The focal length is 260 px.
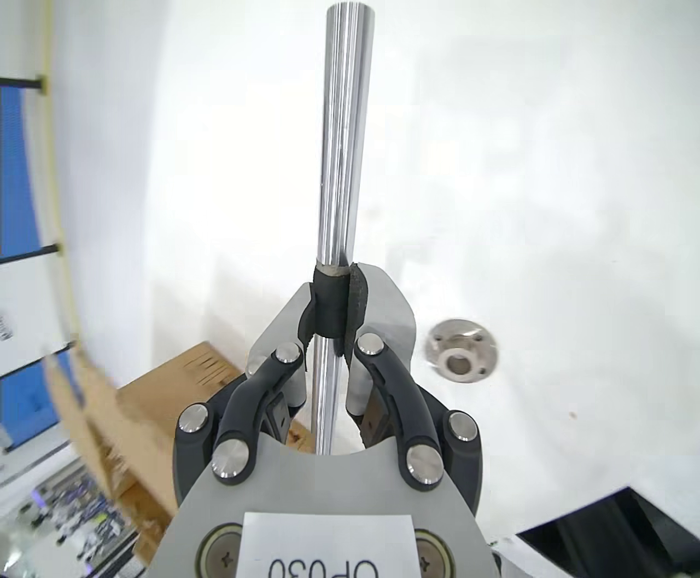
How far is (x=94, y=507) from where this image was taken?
3.650 meters

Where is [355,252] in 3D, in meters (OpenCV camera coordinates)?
(0.017, -0.024, 0.235)

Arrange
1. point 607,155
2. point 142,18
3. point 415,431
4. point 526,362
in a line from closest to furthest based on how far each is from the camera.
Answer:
point 415,431 < point 607,155 < point 526,362 < point 142,18

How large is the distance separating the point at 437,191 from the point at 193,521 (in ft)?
0.674

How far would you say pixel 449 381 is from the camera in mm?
231

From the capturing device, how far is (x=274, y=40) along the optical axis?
0.676 ft

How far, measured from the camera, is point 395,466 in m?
0.058

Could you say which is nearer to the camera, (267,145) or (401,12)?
(401,12)

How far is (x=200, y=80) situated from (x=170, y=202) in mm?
154

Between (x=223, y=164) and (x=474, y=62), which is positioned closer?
(x=474, y=62)

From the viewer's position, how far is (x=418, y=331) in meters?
0.229

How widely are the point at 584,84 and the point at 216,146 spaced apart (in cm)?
30.6

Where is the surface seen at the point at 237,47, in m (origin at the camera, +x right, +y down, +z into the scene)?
(-0.088, -0.210, 0.224)

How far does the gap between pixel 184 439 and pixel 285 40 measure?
0.895 feet

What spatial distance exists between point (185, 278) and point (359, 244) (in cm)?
27.6

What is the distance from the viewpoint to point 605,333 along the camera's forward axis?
0.531ft

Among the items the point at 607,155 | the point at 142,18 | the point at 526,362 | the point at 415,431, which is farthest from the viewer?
the point at 142,18

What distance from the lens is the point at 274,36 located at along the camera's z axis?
0.205 meters

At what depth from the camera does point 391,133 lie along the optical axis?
7.43 inches

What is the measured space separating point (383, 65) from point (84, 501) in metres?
6.270

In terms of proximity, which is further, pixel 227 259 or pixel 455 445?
pixel 227 259

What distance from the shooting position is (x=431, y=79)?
165 millimetres

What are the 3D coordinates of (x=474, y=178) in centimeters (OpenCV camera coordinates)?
(9.5, -6.9, 17.2)
